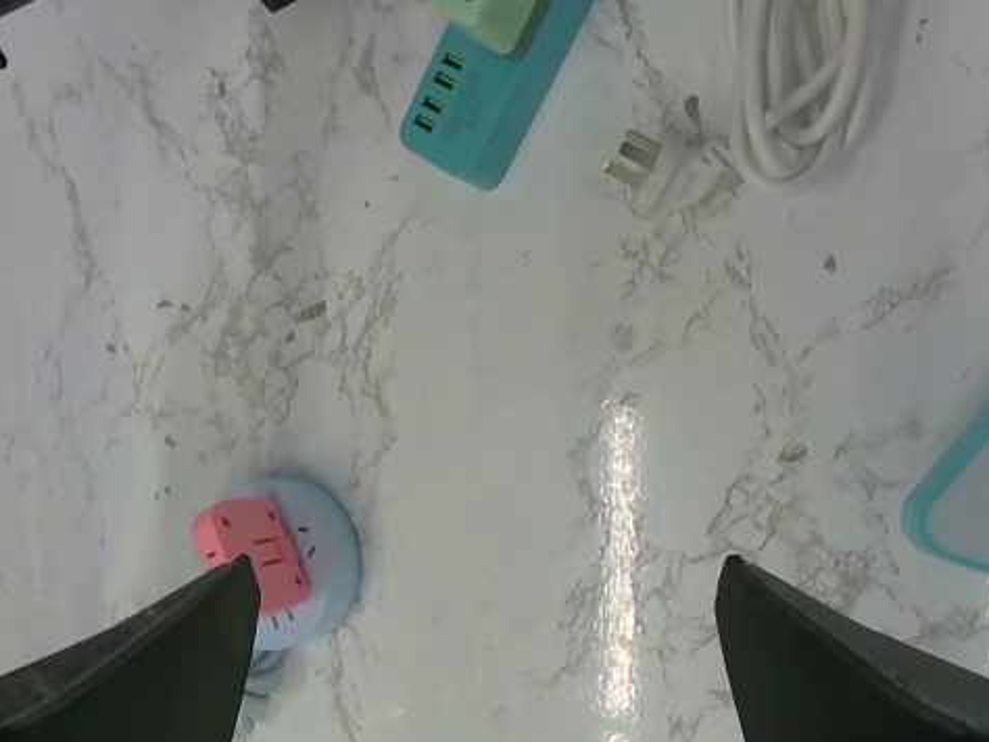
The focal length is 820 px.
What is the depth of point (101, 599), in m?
0.600
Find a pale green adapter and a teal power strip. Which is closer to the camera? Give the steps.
Pale green adapter: pixel (491, 3), depth: about 33.5 cm
Teal power strip: pixel (472, 111), depth: about 38.8 cm
Depths: 33.5 < 38.8
Closer to the camera: pale green adapter
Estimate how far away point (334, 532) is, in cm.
46.7
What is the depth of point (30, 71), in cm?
58.7
